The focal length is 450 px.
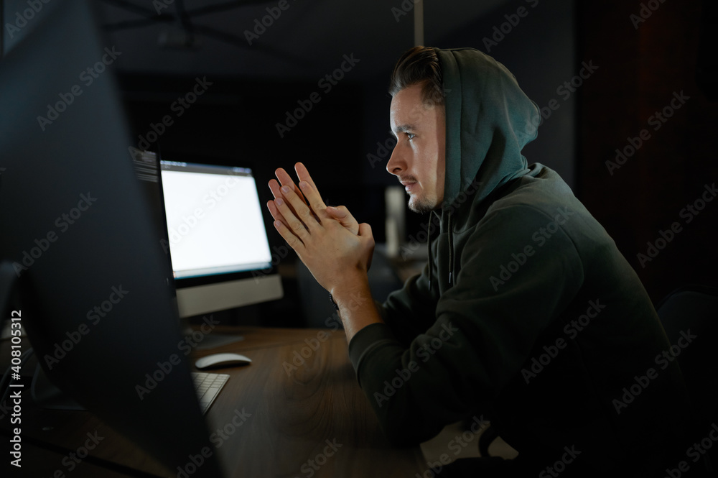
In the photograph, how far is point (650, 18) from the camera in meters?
2.03

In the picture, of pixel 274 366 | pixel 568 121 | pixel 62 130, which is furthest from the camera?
pixel 568 121

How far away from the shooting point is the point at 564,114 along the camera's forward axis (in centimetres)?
264

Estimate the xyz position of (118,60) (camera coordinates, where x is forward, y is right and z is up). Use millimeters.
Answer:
(292, -155, 115)

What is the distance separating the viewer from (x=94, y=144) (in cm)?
30

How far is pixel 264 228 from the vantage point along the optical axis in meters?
1.60

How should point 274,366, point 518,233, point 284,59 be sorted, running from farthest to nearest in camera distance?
point 284,59 → point 274,366 → point 518,233

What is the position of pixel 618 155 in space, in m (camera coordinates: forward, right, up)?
(2.22, 1.27, 0.41)

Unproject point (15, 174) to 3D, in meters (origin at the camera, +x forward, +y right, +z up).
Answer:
(0.37, -0.28, 0.05)

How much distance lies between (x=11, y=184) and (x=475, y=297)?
1.96ft

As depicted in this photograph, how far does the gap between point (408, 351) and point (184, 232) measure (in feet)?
2.65

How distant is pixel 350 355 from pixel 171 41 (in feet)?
12.2

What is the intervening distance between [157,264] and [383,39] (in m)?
4.65

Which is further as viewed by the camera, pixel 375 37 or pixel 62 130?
pixel 375 37

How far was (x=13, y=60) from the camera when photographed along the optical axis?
36 cm

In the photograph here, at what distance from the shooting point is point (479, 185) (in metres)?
0.94

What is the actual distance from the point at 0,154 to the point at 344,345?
1.01m

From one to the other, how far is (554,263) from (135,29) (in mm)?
4628

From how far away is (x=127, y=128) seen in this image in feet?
0.92

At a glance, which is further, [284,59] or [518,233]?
[284,59]

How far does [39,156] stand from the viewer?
1.14 ft

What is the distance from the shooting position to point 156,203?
112 centimetres
